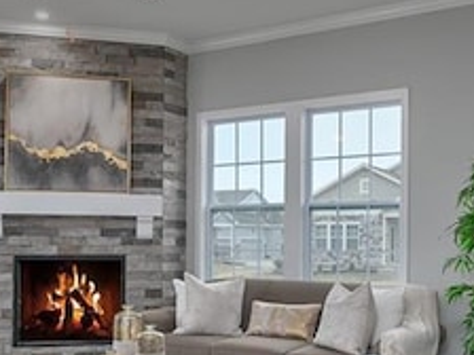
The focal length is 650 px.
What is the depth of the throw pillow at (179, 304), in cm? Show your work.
Endpoints: (178, 278), (181, 329)
Actual size ~ 42.0 cm
Size in the image = sqrt((181 - 178)**2 + (329 - 278)**2) = 51 px
Depth = focal length * actual size / size in the image = 650 * 42.0 / 51 = 535.3 cm
